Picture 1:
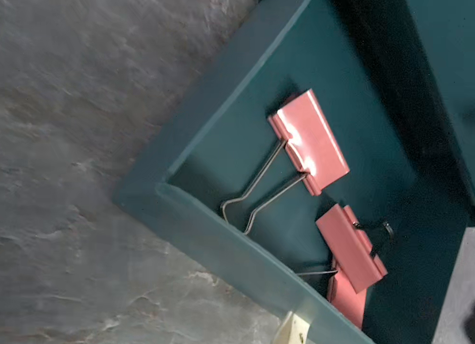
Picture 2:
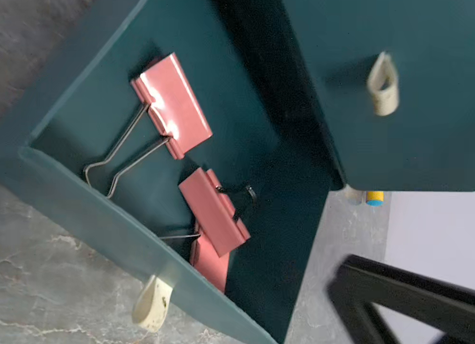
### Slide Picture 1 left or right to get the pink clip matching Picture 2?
left

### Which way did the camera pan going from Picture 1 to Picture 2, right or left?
right

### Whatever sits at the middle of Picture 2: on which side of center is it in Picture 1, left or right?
right

